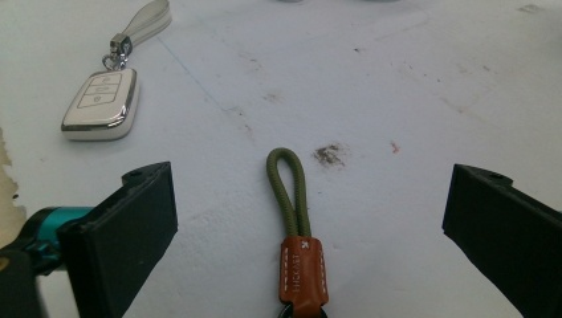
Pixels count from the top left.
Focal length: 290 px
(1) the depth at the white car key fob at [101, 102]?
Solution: ~195 mm
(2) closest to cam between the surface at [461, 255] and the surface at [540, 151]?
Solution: the surface at [461, 255]
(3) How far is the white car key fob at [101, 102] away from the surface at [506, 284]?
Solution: ~229 mm
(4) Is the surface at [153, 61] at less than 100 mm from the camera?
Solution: no
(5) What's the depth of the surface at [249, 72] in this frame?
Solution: ~262 mm
